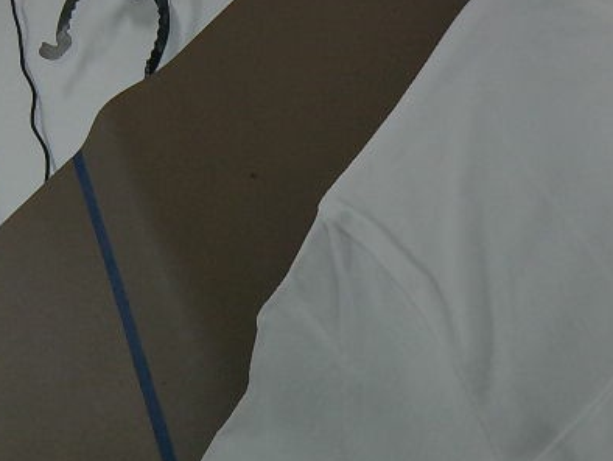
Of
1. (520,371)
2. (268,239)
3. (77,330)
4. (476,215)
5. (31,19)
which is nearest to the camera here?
(520,371)

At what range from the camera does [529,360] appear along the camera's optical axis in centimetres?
31.2

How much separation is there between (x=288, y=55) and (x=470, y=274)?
0.186 metres

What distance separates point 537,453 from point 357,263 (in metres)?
0.131

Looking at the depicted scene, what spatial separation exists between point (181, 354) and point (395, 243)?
154 mm

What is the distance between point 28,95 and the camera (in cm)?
79.7

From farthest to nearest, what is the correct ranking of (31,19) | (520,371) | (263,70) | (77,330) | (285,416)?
(31,19), (77,330), (263,70), (285,416), (520,371)

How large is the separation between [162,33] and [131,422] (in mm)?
373

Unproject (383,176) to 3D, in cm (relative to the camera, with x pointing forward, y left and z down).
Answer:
(38.1, -4.1, -2.8)

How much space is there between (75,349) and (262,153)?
0.189m

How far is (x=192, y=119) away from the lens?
0.478 m

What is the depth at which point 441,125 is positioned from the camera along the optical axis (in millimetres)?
369

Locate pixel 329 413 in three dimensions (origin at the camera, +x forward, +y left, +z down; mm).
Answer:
(364, -12, 94)

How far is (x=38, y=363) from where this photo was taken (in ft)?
1.671

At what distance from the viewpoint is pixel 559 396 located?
0.988ft

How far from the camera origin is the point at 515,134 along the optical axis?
13.54 inches

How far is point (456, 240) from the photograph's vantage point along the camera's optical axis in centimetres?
34.7

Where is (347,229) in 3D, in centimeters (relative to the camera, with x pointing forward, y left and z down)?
(38.6, -2.2, 0.0)

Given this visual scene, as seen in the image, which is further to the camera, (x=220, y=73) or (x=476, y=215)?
(x=220, y=73)

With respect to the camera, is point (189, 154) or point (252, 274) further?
point (189, 154)

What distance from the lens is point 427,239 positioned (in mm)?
357

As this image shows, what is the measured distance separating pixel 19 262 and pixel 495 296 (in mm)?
376

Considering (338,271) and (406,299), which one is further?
(338,271)
